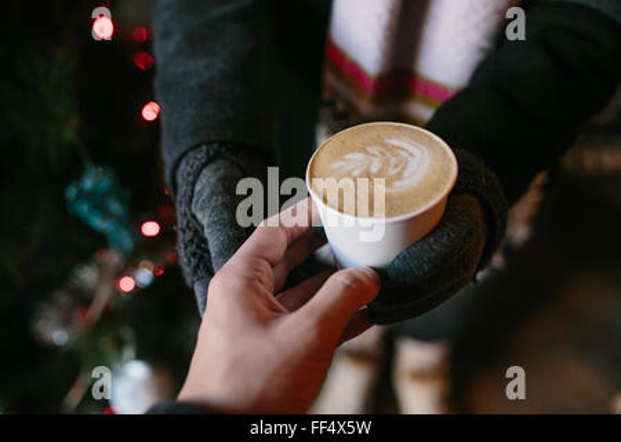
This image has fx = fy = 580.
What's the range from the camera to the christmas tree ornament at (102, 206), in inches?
roughly 18.7 inches
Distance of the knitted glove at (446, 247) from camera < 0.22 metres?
no
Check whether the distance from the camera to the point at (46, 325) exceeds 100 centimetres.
no
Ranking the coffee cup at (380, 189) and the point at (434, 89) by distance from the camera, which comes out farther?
the point at (434, 89)
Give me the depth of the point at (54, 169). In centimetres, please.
roughly 49.9 centimetres
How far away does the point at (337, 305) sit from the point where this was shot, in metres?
roughly 0.306 metres
